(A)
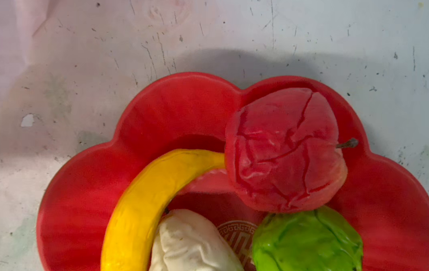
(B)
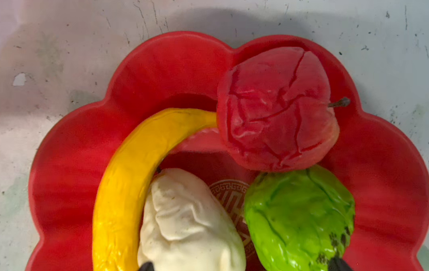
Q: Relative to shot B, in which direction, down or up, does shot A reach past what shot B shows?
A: up
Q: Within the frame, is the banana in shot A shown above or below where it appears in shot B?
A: below
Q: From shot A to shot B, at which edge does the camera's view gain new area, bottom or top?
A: bottom
